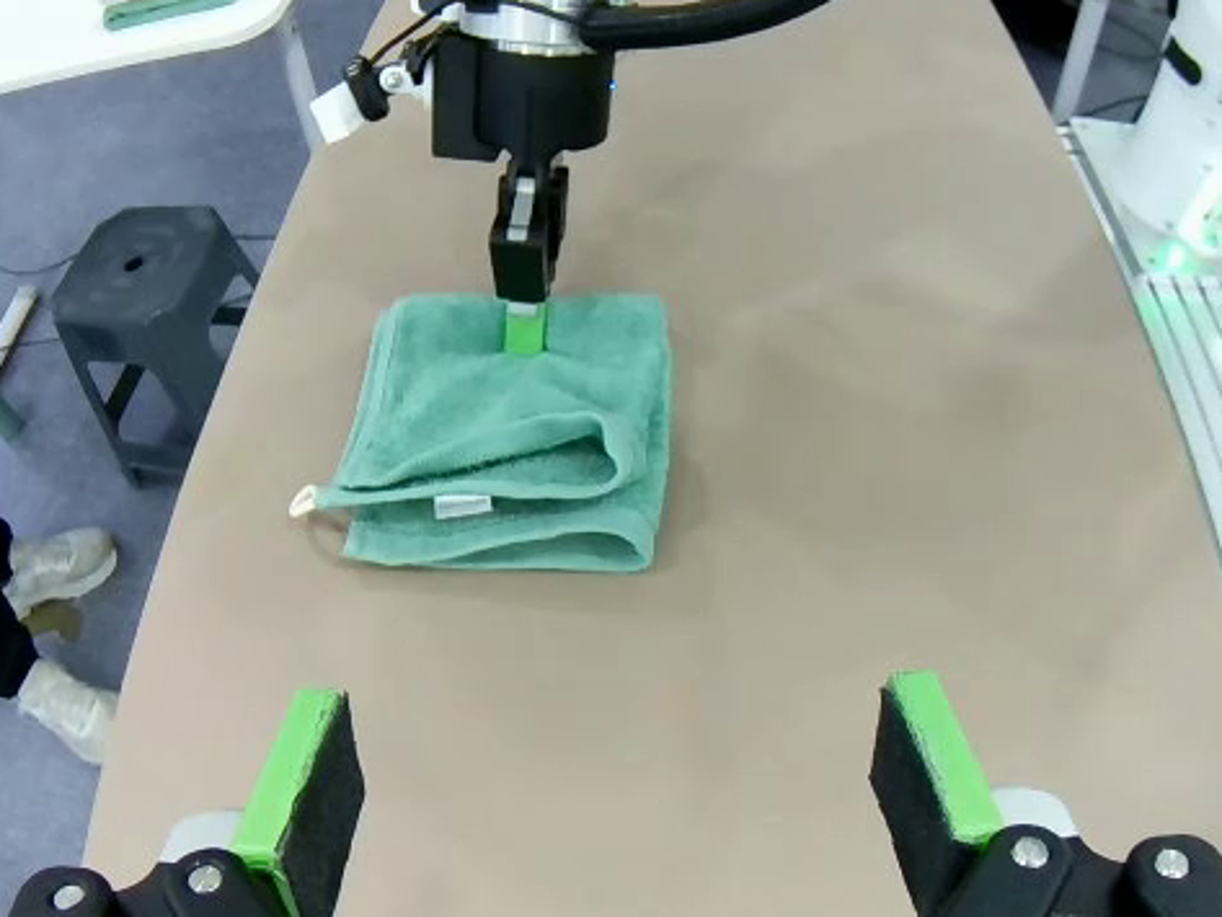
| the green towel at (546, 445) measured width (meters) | 0.18 |
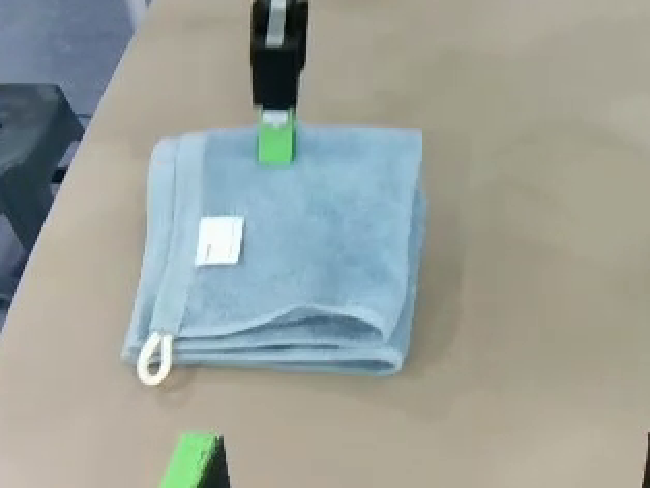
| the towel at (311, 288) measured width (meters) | 0.19 |
